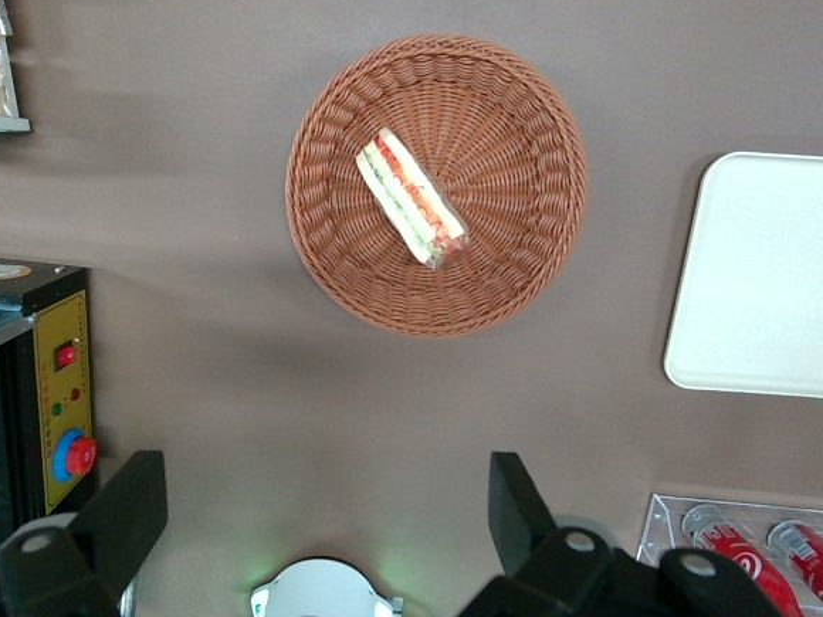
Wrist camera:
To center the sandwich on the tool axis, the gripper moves 4.7 cm right and 7.4 cm up.
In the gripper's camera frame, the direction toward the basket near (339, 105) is up.
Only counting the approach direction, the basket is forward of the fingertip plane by 40.7 cm.
